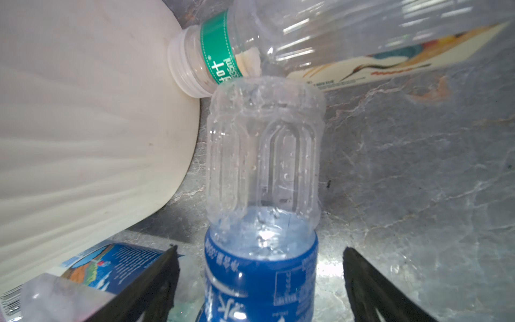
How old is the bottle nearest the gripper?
Can't tell from the photo.
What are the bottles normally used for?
Holding liquids.
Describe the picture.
A gripper's two dark fingers are on either side of a clear plastic bottle with a blue label, with other plastic bottles and a large whitish object around it on a grey surface.
With depth held fixed, what translation aligns the gripper with the green-banded bottle at pixel (220, 47)? Use millimetres.
Left by 20mm / up by 92mm
